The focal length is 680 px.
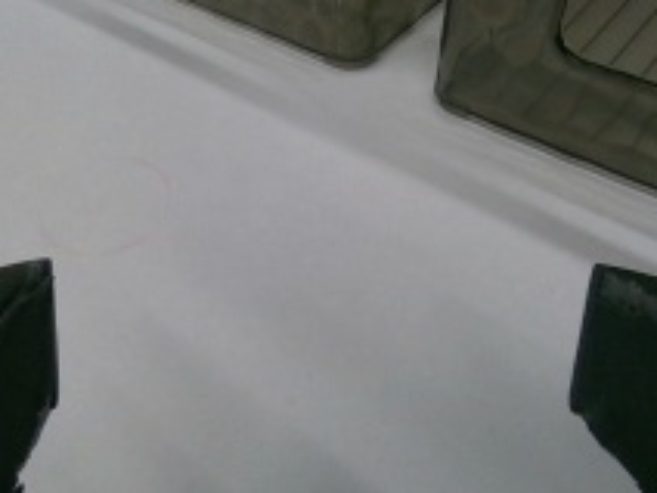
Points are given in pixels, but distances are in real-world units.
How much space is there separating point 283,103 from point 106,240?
74mm

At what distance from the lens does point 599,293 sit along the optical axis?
0.095 meters

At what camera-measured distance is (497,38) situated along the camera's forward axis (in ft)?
0.617

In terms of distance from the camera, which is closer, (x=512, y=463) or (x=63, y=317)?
(x=512, y=463)

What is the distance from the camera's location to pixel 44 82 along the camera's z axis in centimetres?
23.1

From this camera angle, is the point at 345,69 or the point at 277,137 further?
the point at 345,69

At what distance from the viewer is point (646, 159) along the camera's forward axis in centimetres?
18.4

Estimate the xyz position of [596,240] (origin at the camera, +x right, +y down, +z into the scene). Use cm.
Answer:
(6.6, -0.2, 17.8)

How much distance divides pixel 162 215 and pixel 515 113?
0.105 m

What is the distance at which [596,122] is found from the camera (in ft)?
0.611

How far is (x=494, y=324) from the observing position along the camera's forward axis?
0.534ft

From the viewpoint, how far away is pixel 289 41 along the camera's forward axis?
0.236 m

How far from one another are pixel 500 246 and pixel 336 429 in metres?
0.066

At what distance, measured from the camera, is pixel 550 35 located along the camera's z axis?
178 millimetres

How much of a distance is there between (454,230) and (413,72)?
0.069m

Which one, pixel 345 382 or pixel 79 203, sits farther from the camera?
pixel 79 203

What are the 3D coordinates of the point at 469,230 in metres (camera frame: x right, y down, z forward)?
(0.036, -0.004, 0.181)

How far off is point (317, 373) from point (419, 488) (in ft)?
0.108

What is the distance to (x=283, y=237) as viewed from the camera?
0.182 meters

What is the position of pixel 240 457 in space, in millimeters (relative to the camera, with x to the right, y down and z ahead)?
(-19, 45, 142)

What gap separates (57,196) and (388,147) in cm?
10.0

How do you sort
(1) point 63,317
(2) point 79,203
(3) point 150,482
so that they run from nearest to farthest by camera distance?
(3) point 150,482
(1) point 63,317
(2) point 79,203

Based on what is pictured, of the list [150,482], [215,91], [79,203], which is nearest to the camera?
[150,482]
